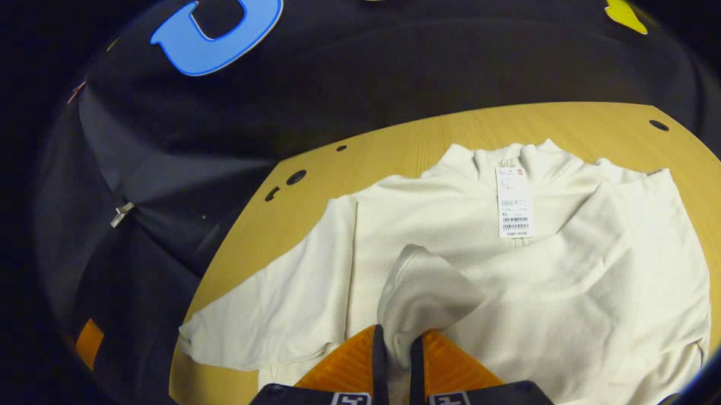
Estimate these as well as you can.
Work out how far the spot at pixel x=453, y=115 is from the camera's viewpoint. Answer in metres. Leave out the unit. 0.462
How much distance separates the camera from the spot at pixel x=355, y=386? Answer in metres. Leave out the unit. 0.066
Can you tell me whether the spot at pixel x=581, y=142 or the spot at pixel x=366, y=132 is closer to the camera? spot at pixel x=581, y=142
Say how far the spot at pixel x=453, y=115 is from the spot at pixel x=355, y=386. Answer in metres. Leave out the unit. 0.529
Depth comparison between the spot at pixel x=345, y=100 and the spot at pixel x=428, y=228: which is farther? spot at pixel x=345, y=100
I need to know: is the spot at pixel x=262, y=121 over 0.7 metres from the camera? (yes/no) no
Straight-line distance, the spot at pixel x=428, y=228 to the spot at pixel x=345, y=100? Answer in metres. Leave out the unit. 0.361
